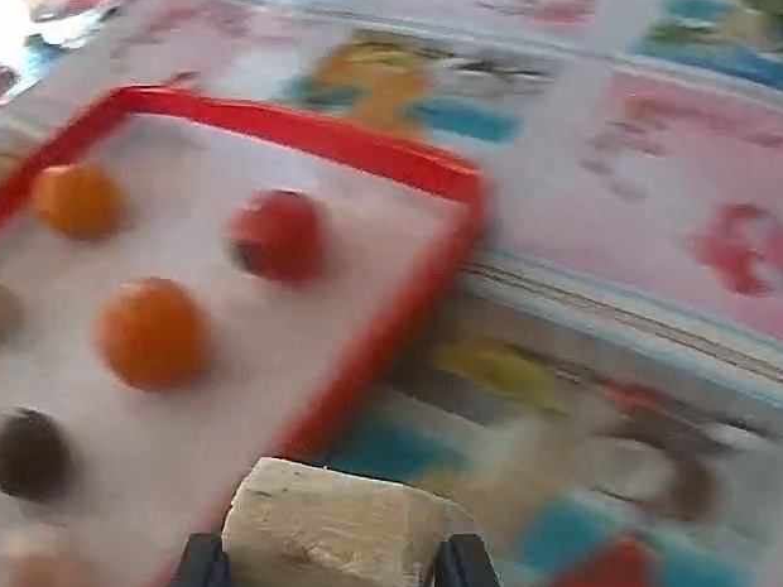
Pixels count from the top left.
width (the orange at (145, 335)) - 3.4 centimetres.
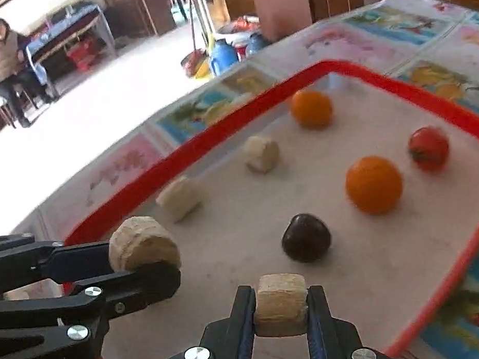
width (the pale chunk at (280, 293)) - 1.7 centimetres.
